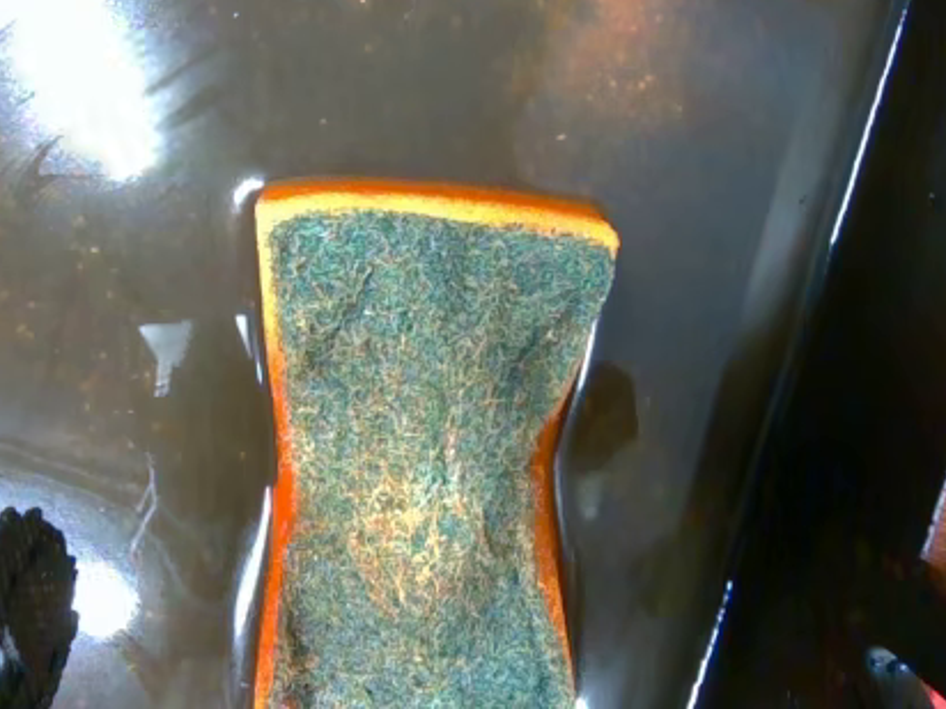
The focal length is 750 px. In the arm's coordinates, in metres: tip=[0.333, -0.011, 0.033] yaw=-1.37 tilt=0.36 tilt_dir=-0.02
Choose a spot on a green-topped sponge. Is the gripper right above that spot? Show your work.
Green-topped sponge: at (421, 455)
Going straight down, the gripper lands at: (429, 500)
Gap right in the picture ~ -0.001 m
Gap up in the picture ~ 0.007 m
Picture right, in the arm's axes = (cos(yaw), sin(yaw)) = (cos(-1.37), sin(-1.37)) = (0.199, -0.980)
Picture up, in the arm's axes = (-sin(yaw), cos(yaw)) = (0.980, 0.199)
Move = gap right * picture right + gap up * picture up = -0.001 * (0.199, -0.980) + 0.007 * (0.980, 0.199) = (0.007, 0.002) m
New position = tip + move = (0.333, -0.011) + (0.007, 0.002) = (0.340, -0.009) m
Length of the move = sqrt(0.007**2 + 0.002**2) = 0.007 m
Lined up (within 0.02 m)? 0.007 < 0.02, so yes
